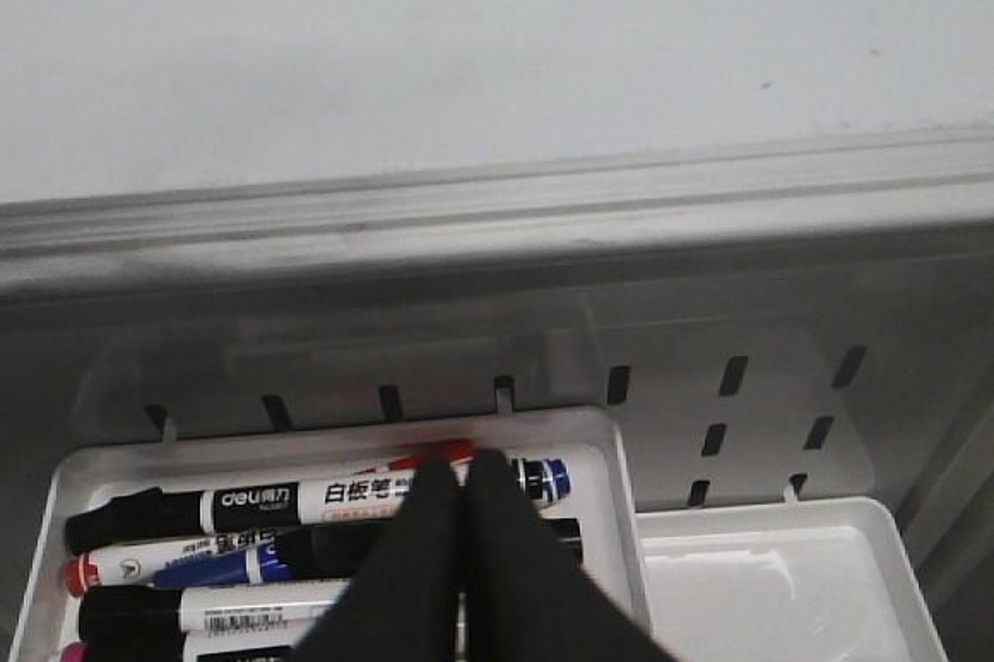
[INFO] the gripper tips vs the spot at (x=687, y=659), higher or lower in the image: Higher
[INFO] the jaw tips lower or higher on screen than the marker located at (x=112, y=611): Higher
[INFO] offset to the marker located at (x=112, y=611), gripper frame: Left 0.111m / down 0.118m / forward 0.117m
